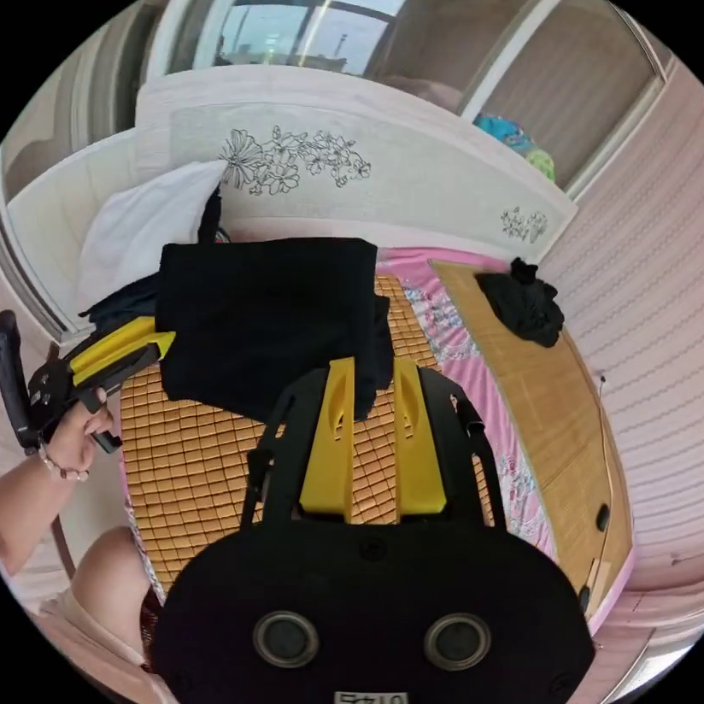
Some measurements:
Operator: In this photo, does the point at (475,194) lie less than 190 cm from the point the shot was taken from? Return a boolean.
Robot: true
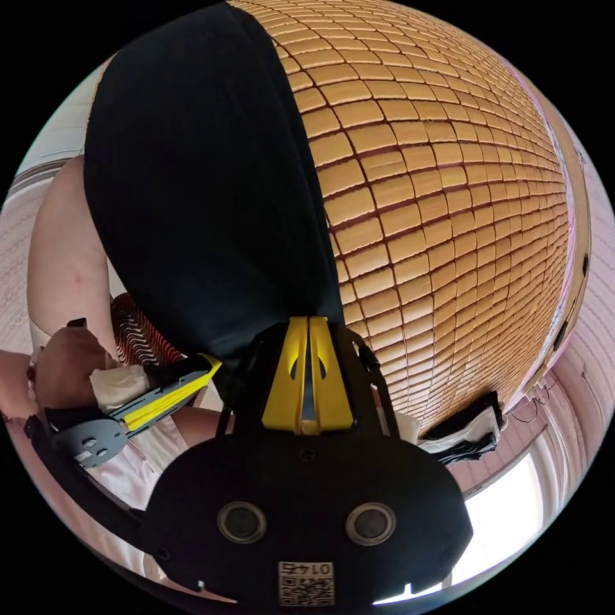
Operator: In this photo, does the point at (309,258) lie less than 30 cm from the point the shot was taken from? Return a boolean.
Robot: true
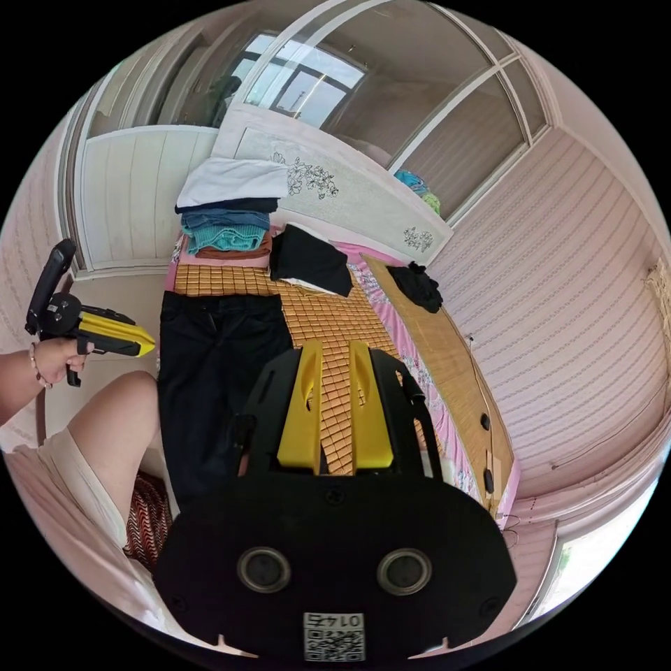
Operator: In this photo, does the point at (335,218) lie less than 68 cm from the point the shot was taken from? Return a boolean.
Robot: false
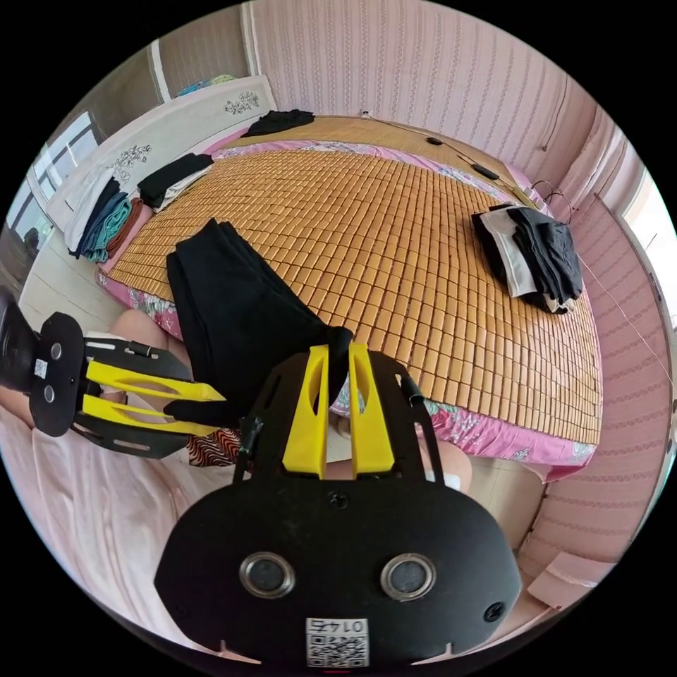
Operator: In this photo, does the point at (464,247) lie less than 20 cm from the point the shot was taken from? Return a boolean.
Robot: false
